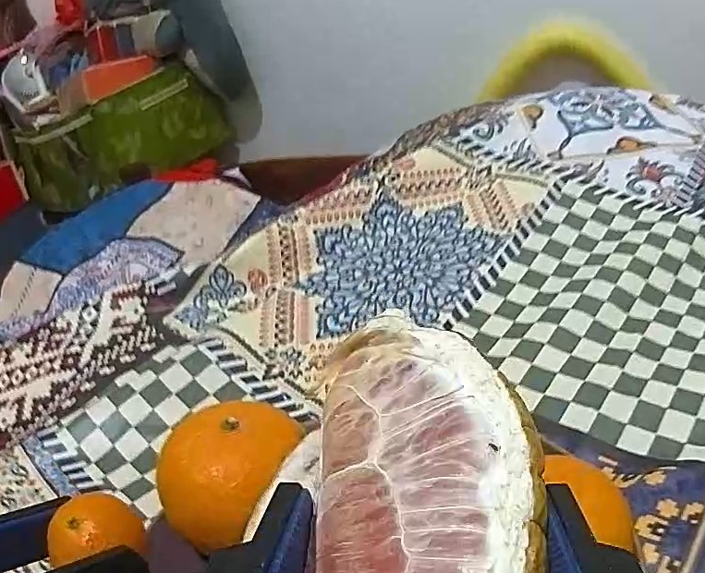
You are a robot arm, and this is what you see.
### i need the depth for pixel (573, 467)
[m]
approx. 0.166 m

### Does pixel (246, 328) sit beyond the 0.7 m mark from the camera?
no

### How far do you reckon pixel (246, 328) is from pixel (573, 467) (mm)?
approx. 218 mm

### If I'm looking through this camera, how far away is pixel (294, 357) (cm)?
approx. 32.3 cm

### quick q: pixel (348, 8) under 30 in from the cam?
no

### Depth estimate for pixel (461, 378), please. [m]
approx. 0.117 m

